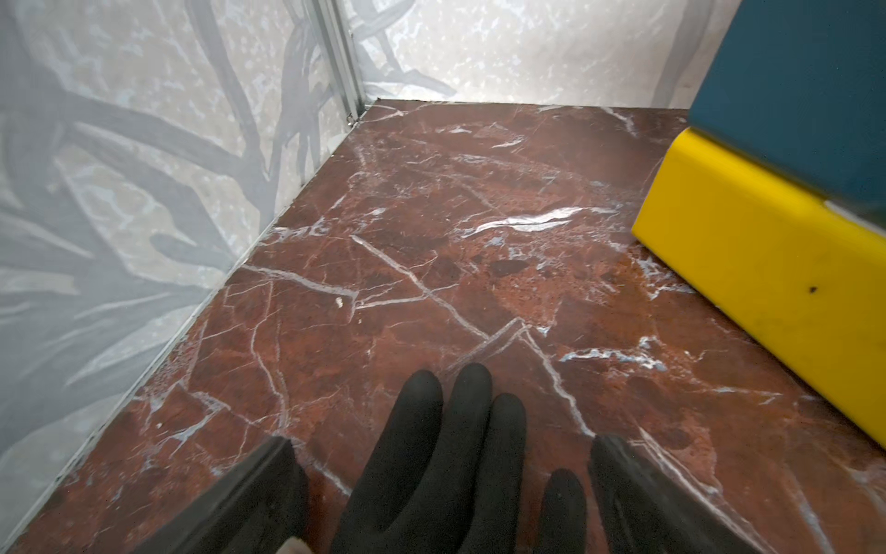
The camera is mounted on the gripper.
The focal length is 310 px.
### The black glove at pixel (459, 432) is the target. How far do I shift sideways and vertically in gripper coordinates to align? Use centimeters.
0.9 cm right; 3.6 cm down

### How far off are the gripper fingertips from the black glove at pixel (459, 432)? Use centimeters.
~5.0 cm

